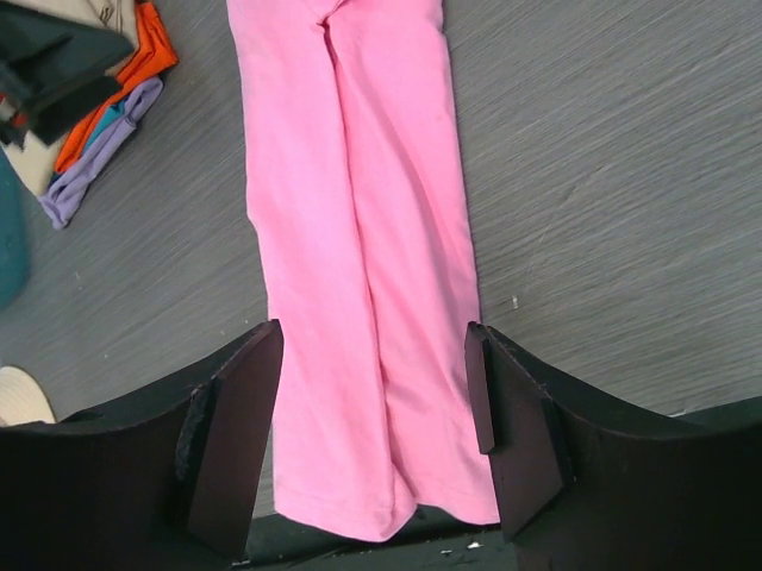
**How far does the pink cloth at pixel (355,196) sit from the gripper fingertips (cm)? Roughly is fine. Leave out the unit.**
23

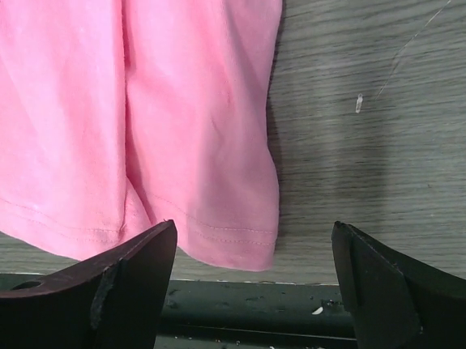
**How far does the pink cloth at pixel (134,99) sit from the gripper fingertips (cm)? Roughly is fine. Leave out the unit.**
9

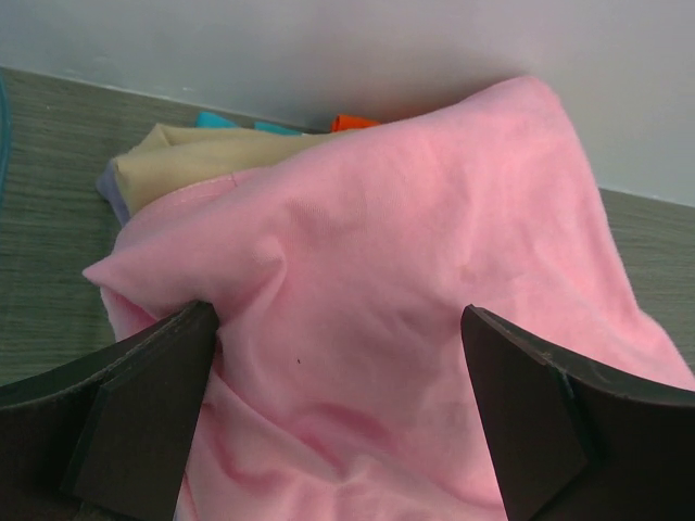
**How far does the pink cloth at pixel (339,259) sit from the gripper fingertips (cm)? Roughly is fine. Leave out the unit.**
2

